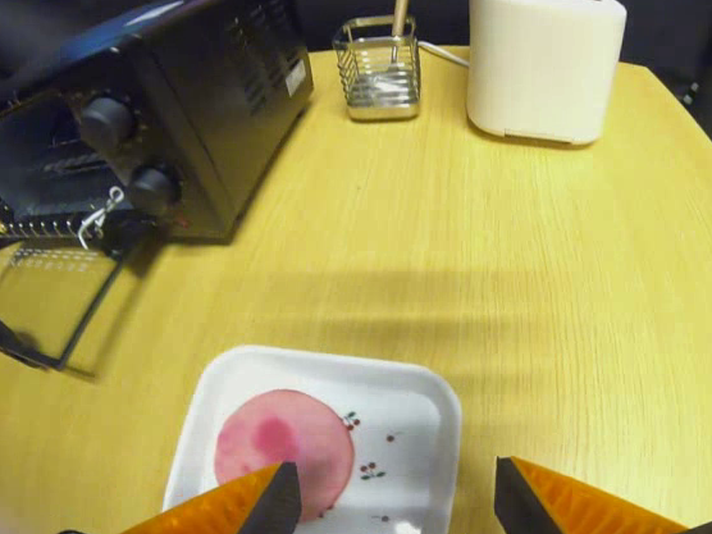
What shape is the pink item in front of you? The pink item is round and flat, like a disc.
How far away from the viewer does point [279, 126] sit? about 38.0 centimetres
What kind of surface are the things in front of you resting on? They are resting on a light yellowish wood-grain tabletop.
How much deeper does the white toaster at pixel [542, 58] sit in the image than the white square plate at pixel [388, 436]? about 6.0 centimetres
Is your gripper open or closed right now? It's open.
